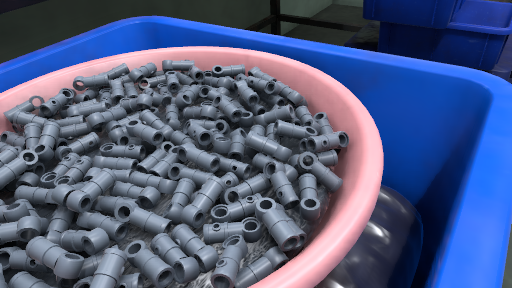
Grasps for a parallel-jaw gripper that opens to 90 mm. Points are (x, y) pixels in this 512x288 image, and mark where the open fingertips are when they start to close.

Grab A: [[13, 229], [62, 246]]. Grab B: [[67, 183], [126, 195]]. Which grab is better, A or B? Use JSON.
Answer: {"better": "B", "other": "misses"}

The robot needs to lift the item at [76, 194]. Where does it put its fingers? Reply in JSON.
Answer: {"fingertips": [[67, 176], [144, 186]]}

